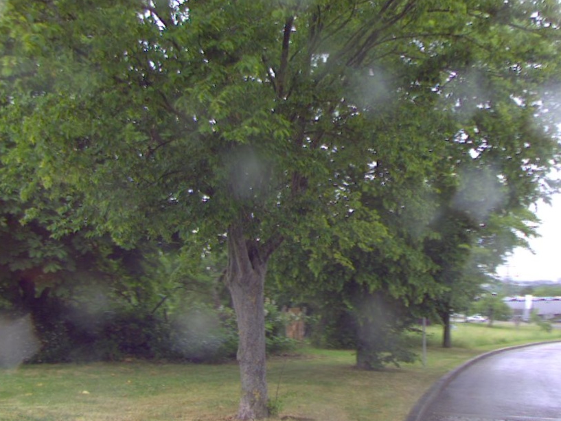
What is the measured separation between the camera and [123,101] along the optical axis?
521 centimetres

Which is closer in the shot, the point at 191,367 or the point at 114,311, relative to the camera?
the point at 191,367

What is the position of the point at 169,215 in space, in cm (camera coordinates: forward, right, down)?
(591, -96, 5)

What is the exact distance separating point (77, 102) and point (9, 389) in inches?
202

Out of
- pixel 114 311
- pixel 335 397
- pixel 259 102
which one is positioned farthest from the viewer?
pixel 114 311

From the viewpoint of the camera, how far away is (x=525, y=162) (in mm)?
13662

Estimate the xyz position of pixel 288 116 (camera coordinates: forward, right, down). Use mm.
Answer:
(6131, 70, -792)

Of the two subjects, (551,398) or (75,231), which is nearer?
(551,398)

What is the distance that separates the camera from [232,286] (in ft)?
27.2

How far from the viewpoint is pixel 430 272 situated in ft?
46.8

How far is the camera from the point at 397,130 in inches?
254

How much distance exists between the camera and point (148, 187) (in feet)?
20.4

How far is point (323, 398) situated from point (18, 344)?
8.27m

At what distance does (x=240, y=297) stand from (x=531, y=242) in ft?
75.7

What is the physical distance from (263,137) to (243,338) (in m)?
3.26

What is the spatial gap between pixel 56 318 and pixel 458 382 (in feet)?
29.3

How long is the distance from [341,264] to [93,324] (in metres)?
6.78

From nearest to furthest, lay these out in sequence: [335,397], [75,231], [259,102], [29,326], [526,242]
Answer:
[259,102] < [335,397] < [75,231] < [29,326] < [526,242]

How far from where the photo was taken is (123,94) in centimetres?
501

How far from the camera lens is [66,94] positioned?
18.3 ft

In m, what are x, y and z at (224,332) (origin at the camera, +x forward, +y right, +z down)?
(18.28, -1.54, 3.21)

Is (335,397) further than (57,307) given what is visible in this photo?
No

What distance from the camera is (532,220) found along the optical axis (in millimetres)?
28171
